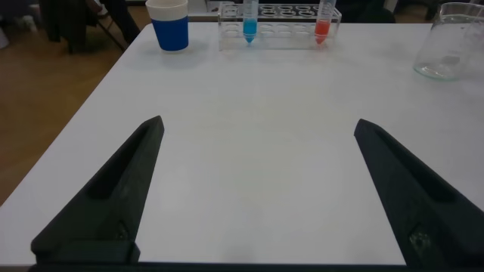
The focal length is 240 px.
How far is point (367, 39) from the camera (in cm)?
55.2
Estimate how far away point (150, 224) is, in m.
0.23
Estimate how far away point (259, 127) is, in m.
0.33
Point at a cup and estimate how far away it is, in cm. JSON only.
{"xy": [167, 10], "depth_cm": 43.0}
